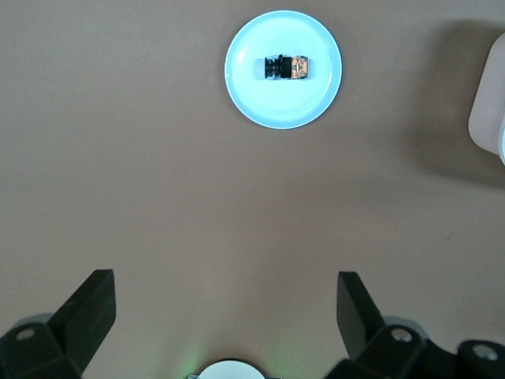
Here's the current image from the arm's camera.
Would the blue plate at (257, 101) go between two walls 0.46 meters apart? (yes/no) Yes.
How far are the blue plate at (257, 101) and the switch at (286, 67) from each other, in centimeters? About 7 centimeters.
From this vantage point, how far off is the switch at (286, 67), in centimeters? Estimated at 59 centimeters.
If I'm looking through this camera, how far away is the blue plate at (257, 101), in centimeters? Its depth is about 63 centimeters.
